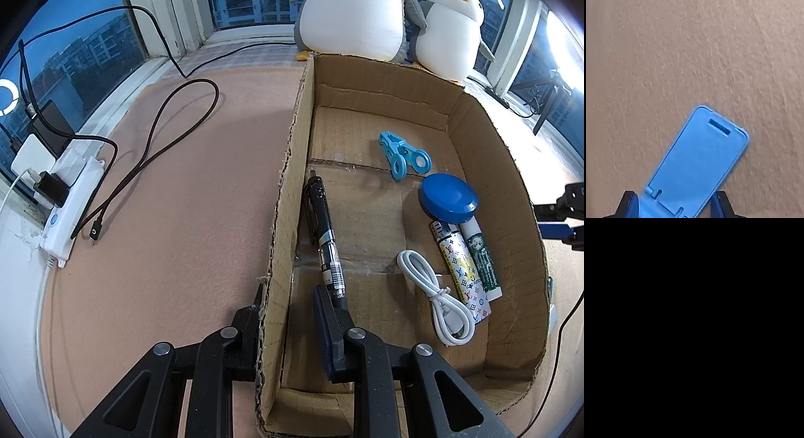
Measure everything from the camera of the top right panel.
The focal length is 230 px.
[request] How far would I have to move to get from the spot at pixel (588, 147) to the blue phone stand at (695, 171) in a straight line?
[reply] 8.6 centimeters.
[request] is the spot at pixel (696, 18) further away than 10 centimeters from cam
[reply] Yes.
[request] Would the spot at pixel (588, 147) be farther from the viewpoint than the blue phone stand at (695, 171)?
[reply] Yes.
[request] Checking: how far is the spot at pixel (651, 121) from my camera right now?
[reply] 14.3 centimeters.
